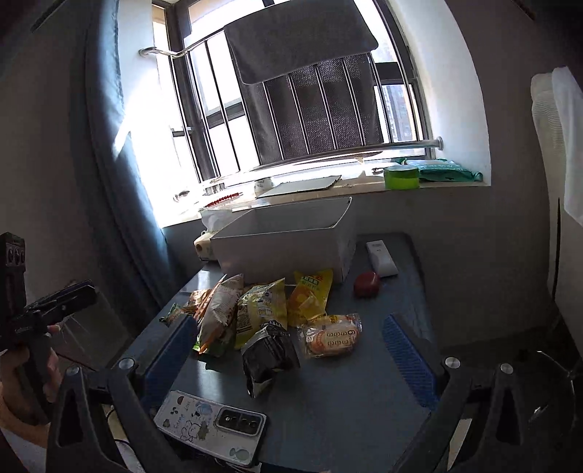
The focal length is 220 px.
1. Along the viewing direction, how far away is the spot at (391,158)?
The spot at (391,158) sits about 0.937m away.
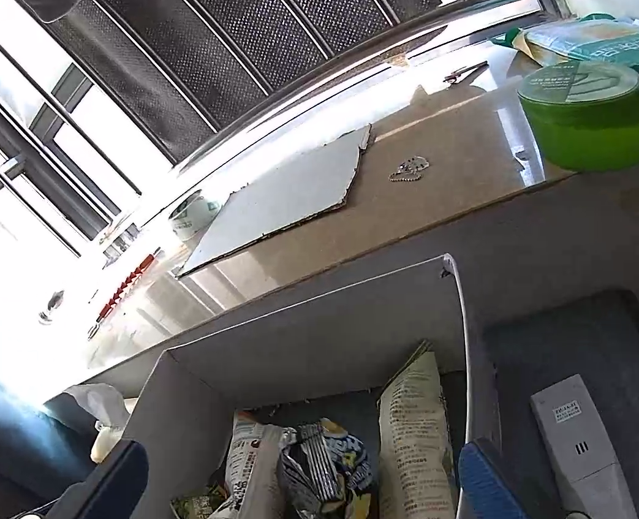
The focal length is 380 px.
2. Along the viewing direction, how far away is the spot at (383,81)?
The spot at (383,81) sits about 0.618m away.
